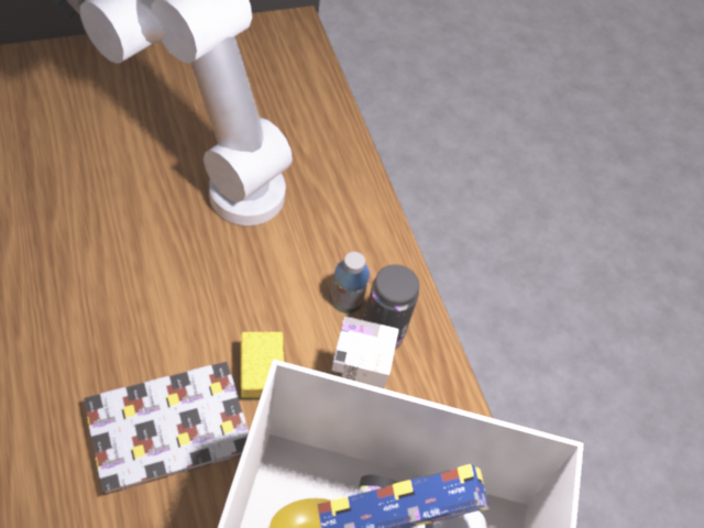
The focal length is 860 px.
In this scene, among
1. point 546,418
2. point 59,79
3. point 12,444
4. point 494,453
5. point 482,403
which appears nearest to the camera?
point 494,453

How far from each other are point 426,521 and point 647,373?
134.5 centimetres

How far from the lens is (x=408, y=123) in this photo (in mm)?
2505

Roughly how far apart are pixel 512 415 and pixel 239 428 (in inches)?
39.01

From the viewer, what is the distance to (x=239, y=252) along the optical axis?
1.379m

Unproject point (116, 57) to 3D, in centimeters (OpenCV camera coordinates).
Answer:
(-33.7, -29.5, 123.4)

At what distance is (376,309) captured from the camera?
1.222 meters

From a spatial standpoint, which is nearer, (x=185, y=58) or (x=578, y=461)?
(x=578, y=461)

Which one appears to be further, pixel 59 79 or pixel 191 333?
pixel 59 79

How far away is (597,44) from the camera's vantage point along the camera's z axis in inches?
110.07

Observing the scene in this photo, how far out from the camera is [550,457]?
1061mm

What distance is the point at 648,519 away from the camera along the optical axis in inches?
75.69

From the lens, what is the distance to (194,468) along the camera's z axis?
3.856 feet

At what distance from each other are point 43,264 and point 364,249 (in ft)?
1.648

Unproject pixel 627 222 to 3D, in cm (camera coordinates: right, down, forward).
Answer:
(76.4, -11.4, 239.3)

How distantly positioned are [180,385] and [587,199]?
154.2 centimetres

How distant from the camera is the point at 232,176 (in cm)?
132.0
